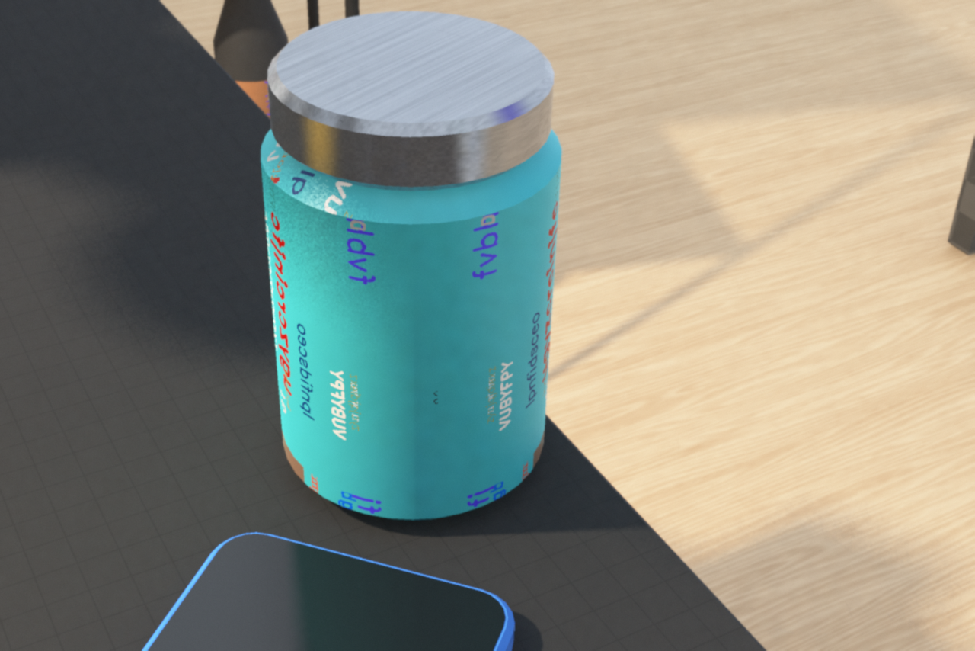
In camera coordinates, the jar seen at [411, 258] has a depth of eleven inches.
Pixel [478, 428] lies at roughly twelve inches from the camera.
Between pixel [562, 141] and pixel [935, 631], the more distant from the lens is pixel [562, 141].
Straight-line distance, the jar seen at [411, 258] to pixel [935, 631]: forty inches.
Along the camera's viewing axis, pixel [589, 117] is seventy-seven inches out.
